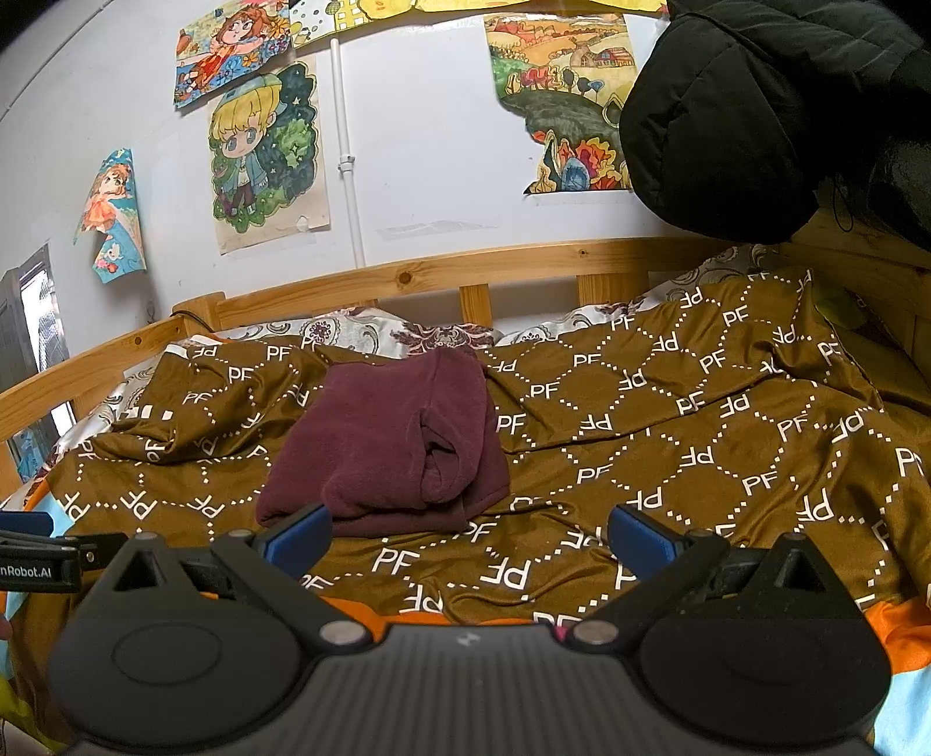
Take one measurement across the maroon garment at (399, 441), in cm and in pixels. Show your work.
Actual size ≈ 20.8 cm
Endpoints: (281, 449), (498, 436)
Apparent size = sqrt((498 - 281)^2 + (449 - 436)^2) = 217 px
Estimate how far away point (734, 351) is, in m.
0.412
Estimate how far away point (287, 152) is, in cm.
66.3
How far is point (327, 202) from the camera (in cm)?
70.0
